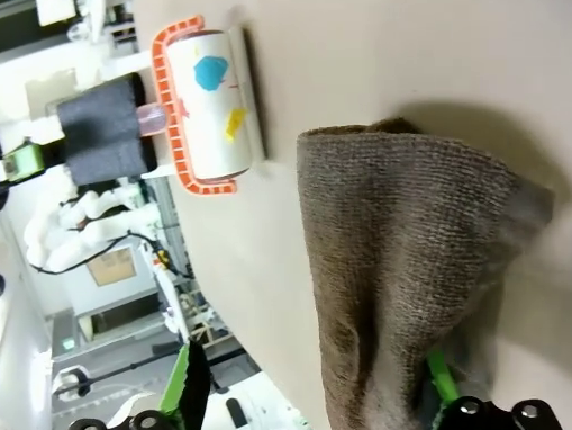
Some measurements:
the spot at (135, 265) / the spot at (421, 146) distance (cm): 316
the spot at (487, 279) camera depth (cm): 12
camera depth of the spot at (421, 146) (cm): 11
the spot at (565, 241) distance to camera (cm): 12
